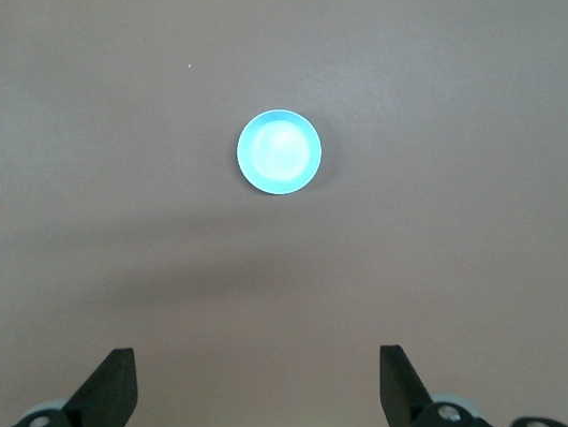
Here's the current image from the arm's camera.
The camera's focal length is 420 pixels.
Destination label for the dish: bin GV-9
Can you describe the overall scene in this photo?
A round, light blue dish sits alone on a plain greyish-brown surface. Two dark gripper fingers reach in from the bottom left and bottom right corners, and soft shadows fall across the surface.

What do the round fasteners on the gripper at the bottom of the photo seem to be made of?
They seem to be made of metal.

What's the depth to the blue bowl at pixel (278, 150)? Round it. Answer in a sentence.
The blue bowl at pixel (278, 150) sits about 24 in away.

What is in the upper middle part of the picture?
It is a round, light blue dish that looks like a small bowl or plate.

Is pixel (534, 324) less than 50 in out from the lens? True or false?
true

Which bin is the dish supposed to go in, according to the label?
Bin GV-9

